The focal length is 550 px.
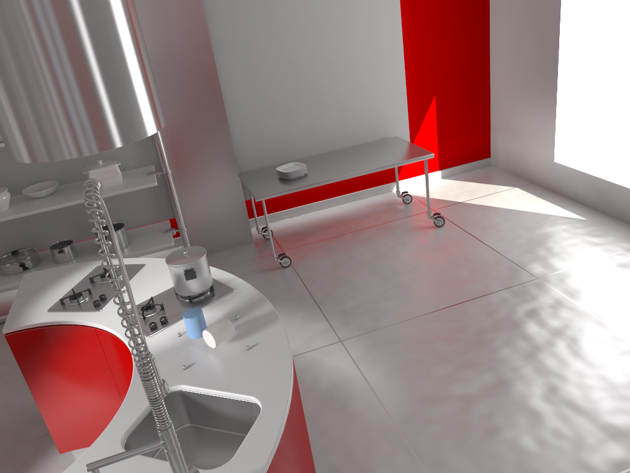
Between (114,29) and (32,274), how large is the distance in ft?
5.36

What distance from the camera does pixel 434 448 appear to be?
8.72 ft

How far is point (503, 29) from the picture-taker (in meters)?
5.25

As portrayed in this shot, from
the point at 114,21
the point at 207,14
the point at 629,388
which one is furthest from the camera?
the point at 207,14

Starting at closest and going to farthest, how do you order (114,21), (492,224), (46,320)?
(114,21) → (46,320) → (492,224)

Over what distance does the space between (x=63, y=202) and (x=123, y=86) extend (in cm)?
223

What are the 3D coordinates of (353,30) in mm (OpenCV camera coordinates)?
(334, -1787, 4737)

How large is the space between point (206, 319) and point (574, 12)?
13.4 ft

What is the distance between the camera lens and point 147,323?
2.38 metres

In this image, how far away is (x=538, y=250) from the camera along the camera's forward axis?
4.22 m

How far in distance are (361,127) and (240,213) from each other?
1.38m

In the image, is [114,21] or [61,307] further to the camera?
[61,307]

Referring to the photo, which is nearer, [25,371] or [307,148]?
[25,371]

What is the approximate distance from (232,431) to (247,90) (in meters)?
3.32

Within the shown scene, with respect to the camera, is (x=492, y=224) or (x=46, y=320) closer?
(x=46, y=320)

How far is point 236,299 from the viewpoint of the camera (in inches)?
97.4

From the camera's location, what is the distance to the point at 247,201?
17.5 feet

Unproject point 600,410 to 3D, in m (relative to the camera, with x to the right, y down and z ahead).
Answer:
(1.42, 0.87, 2.72)

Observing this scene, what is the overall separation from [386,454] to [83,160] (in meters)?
3.32

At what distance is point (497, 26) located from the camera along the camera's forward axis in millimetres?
5329

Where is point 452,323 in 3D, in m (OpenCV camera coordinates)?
(0.89, 0.56, 3.55)

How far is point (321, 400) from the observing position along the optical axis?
307cm

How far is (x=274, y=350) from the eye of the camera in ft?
6.85
